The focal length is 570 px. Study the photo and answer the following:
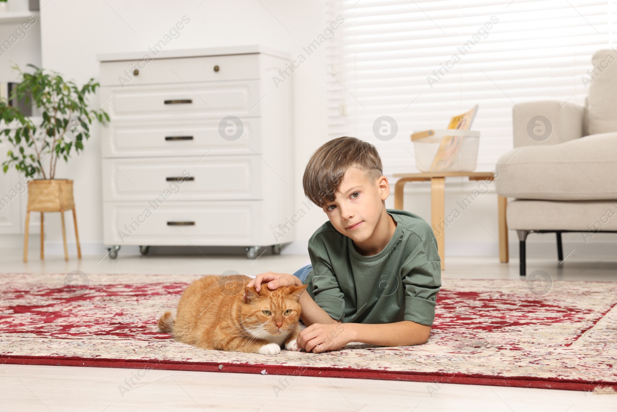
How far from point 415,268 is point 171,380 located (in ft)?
1.70

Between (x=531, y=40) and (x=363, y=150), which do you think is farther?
(x=531, y=40)

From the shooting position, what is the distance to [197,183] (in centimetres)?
333

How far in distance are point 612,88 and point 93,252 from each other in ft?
10.6

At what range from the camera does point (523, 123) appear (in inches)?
102

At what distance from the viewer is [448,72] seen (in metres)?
3.39

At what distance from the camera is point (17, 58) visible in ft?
14.1

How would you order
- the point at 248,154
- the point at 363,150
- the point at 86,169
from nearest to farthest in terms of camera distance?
1. the point at 363,150
2. the point at 248,154
3. the point at 86,169

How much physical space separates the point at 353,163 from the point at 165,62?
2.53 m

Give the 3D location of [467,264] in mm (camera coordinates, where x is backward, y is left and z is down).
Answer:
(-2936, -815, 298)

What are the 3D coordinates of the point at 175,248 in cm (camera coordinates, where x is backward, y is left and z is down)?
(-379, 88, 28)

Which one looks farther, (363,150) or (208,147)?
(208,147)

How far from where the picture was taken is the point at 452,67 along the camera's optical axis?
3.38m

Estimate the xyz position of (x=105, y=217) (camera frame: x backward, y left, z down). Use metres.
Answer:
(-3.47, 1.23, 0.07)

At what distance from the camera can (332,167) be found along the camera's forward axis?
112cm

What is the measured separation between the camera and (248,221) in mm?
3279

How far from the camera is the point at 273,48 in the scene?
3469 millimetres

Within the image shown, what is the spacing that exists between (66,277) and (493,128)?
2.41 m

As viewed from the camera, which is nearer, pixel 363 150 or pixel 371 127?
pixel 363 150

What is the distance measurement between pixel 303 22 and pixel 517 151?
183 cm

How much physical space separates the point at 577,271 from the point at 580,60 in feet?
4.37

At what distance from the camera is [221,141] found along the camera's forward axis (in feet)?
10.8

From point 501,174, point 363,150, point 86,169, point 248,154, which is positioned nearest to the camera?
point 363,150
